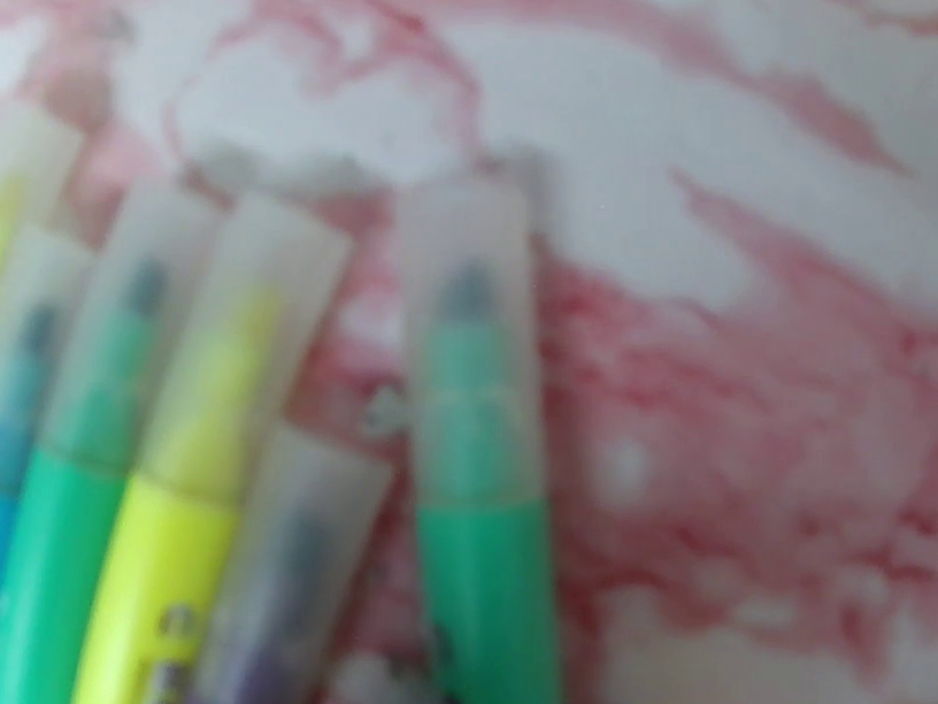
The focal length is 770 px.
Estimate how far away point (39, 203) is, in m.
0.089
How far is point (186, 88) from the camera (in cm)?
9.4
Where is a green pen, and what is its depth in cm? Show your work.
Pixel: (462, 230)
Edges: (425, 611), (554, 601)
Span in the image = √((554 - 425)² + (611 - 601)²) = 129 px
Physical span ≈ 1.5 cm
Depth = focal length · physical span / span in the image = 770 · 1.5 / 129 = 9.0 cm
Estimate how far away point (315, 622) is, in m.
0.086
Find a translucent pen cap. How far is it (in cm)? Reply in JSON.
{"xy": [318, 492], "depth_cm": 8.5}
